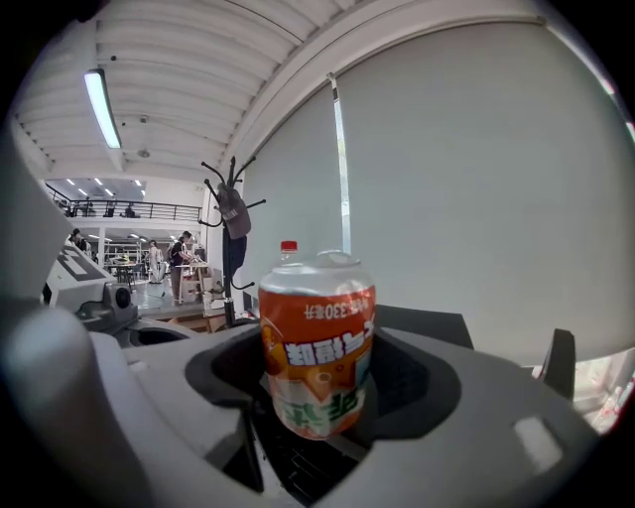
**Question:** How do the point at (384, 359) and the point at (268, 133) compare, which is closer to the camera?
**Answer:** point at (384, 359)

**Question:** Work out how far the point at (285, 210) is from the orange drink can at (318, 341). (Unit: centimeters) Just the number.
**Answer:** 118.0

**Question:** Please report the distance between the lens and the orange drink can at (318, 341). (Unit: centimeters) Just the number.
**Answer:** 5.4

**Question:** For this image, determine the depth of the point at (285, 210). (Unit: centimeters) Just the number.
**Answer:** 114.5

**Question:** depth of the point at (331, 215)
(Unit: centimeters) Just the number.
**Answer:** 81.8

**Question:** For the point at (393, 215) and the point at (273, 149), whose distance to the camera is larger?
**Answer:** point at (273, 149)

